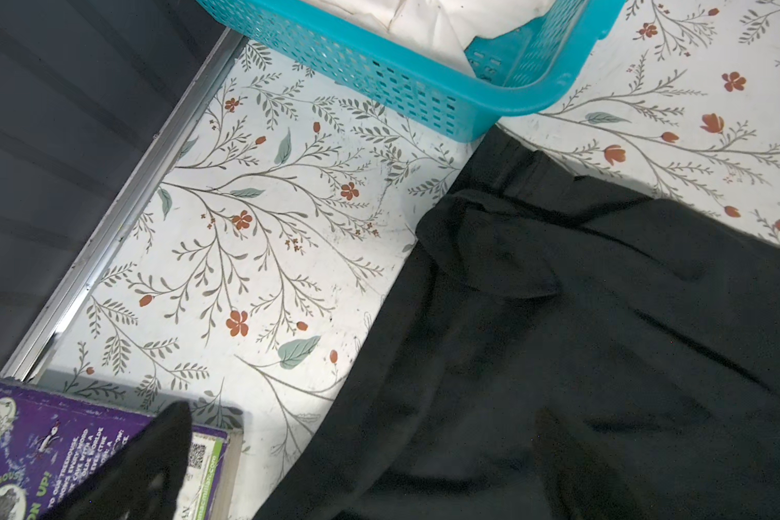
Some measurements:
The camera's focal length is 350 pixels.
- Is the turquoise lattice basket at pixel [583, 12] to the left or right of the purple book at pixel [32, 440] in the image?
(1) right
(2) left
- 1
- To reach the black cloth at pixel [572, 294], which way would the purple book at pixel [32, 440] need to slide across the image, right or left?
(1) right
(2) left
- 1
- Say whether the purple book at pixel [32, 440] appears up or down from the black cloth at pixel [572, 294] in the image.
(1) up
(2) down
- 2
- Does the turquoise lattice basket at pixel [583, 12] need to move down or up in the image so that it reaches the black cloth at pixel [572, 294]?
(1) up
(2) down
- 2
